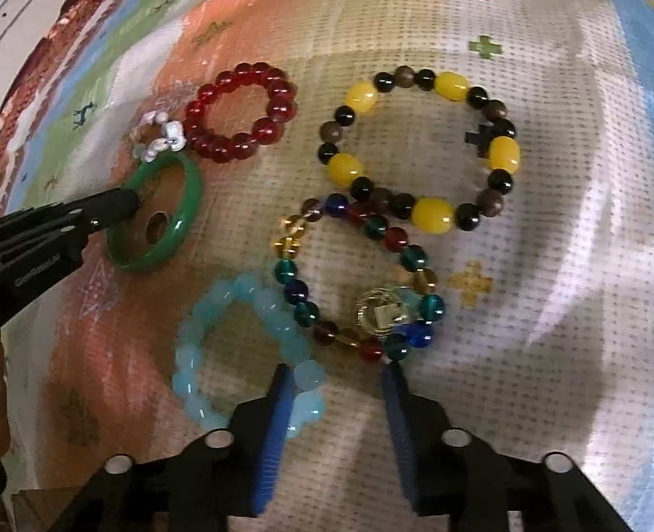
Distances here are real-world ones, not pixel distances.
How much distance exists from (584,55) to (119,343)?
279 mm

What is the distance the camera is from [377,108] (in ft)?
0.45

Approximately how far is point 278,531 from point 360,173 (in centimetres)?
14.7

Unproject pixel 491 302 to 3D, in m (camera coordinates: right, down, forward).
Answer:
(0.055, 0.012, 0.106)

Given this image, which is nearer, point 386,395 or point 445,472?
point 445,472

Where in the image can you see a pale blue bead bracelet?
[245, 352]

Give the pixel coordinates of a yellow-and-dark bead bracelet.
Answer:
(423, 146)

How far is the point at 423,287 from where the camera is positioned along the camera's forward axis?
11.4cm

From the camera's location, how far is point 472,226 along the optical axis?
108 mm

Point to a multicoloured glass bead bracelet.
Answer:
(361,274)

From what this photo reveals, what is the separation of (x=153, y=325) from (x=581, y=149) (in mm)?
205

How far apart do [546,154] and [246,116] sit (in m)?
0.14

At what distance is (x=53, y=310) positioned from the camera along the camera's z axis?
0.18m

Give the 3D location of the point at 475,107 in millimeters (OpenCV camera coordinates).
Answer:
(60, -67, 122)

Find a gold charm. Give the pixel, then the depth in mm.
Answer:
[380,311], 118 mm

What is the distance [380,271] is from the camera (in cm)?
12.2

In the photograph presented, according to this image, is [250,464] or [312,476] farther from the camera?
[312,476]

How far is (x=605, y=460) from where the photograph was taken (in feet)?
0.24

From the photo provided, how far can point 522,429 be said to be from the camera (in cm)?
8.9

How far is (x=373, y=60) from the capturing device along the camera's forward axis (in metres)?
0.15

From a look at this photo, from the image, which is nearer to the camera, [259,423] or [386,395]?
[259,423]
